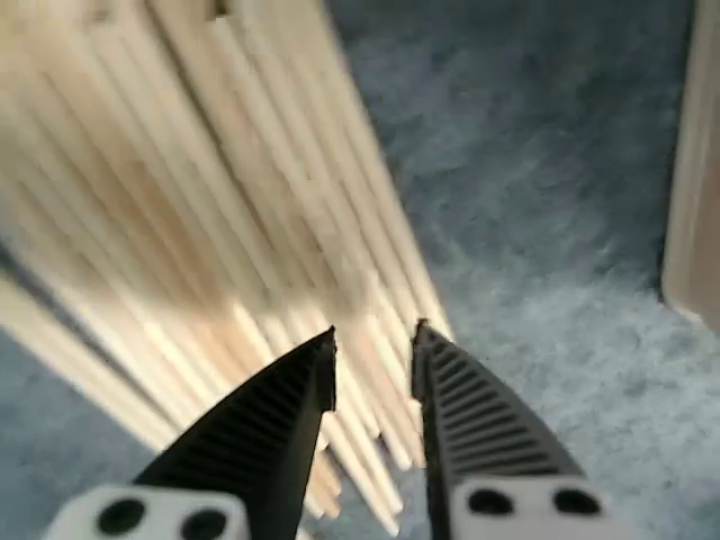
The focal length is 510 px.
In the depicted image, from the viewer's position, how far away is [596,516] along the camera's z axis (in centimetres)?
7.1

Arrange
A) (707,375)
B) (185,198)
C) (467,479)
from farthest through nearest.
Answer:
(707,375) → (185,198) → (467,479)

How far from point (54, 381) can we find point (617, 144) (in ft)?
0.57

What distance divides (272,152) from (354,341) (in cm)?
6.2

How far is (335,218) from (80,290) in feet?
0.23

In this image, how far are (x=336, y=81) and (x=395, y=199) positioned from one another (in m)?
0.03

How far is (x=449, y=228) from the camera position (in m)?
0.13

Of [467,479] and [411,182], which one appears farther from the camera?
[411,182]

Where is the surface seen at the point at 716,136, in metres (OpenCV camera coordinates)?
(0.081, -0.030, 0.116)

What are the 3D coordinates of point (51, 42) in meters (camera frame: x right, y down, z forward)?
(-0.062, -0.045, 0.101)

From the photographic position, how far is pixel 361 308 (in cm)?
14.4

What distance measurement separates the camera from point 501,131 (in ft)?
0.39

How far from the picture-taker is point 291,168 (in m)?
0.12

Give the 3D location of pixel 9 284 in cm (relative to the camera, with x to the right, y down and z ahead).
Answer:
(-9.3, 0.4, 13.6)

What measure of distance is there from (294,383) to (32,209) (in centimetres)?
7.6

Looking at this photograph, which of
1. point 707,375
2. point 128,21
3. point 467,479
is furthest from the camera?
point 707,375

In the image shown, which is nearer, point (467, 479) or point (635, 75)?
point (467, 479)

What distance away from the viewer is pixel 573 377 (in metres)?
0.17

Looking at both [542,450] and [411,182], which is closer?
[542,450]

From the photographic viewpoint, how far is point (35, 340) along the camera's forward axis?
14.5 centimetres

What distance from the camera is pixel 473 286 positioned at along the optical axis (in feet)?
0.47

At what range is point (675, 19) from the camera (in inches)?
4.25

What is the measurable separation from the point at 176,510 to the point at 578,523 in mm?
55
